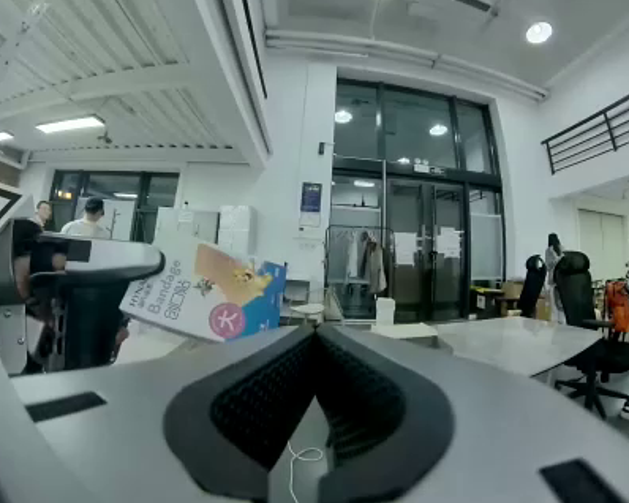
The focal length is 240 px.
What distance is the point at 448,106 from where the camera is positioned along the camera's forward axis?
3.905 metres

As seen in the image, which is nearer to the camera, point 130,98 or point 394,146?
point 130,98

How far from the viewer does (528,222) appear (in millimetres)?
3524

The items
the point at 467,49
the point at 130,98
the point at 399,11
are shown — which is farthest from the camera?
the point at 467,49

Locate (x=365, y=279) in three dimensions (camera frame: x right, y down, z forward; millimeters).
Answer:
(777, 430, 3621)

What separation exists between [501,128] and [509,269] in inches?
107.11

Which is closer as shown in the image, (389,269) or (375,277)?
(375,277)

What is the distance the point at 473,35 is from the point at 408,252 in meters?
4.286

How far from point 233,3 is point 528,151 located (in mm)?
5512

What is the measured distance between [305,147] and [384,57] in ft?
7.766

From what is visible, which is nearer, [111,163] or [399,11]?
[399,11]

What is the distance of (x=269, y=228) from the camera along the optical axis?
336.8cm

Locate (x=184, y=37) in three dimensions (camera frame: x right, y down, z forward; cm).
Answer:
(-82.7, -128.6, 101.2)

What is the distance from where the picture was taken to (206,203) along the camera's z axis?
10.933 ft

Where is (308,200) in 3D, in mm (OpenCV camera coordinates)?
(-82, -742, 3405)

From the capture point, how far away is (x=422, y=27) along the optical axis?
2994 millimetres

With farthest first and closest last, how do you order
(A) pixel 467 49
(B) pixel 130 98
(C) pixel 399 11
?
(A) pixel 467 49 → (C) pixel 399 11 → (B) pixel 130 98

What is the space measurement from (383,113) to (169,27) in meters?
3.664

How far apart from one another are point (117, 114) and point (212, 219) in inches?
72.56

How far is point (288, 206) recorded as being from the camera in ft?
11.118

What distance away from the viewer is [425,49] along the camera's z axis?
309.4cm

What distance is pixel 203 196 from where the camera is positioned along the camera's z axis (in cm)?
333.3

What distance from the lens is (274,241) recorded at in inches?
132.47
